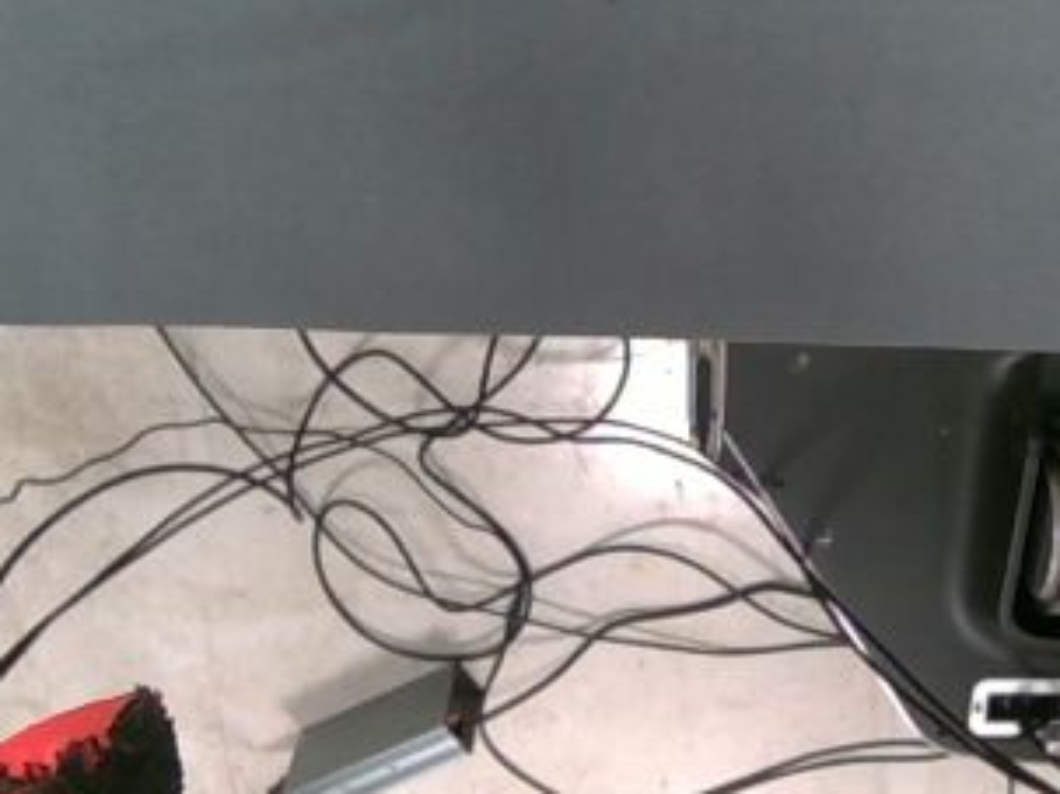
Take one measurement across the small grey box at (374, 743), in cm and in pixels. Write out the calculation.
Actual span ~ 21.8 cm
Edge pixels: (286, 784), (480, 696)
Span in pixels = sqrt((480 - 286)**2 + (784 - 696)**2) = 213 px
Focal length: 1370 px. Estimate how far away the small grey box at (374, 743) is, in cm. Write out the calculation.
Depth = focal length * actual span / span in pixels = 1370 * 21.8 / 213 = 140.2 cm
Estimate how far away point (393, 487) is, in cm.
132.0
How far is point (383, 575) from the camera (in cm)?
137.7
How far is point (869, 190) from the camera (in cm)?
24.8
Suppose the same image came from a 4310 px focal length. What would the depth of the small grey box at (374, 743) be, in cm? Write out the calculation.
Depth = focal length * actual span / span in pixels = 4310 * 21.8 / 213 = 441.1 cm
